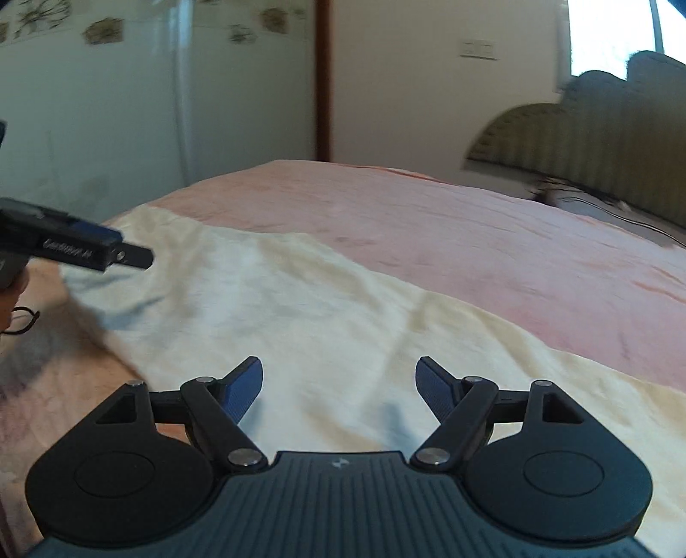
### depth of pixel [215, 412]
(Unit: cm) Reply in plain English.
From the viewpoint of this photo, pixel [215, 412] is 7.3 centimetres away.

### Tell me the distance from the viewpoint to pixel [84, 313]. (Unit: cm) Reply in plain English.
The distance between the lens and pixel [84, 313] is 22.2 centimetres.

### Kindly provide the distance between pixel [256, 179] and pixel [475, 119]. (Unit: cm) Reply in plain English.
distance from pixel [256, 179] to pixel [475, 119] is roughly 104.9 centimetres

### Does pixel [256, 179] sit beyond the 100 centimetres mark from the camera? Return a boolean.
False

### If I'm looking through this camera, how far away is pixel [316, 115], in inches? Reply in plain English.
Pixel [316, 115] appears at a camera distance of 60.8 inches.

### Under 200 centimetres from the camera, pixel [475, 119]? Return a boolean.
True

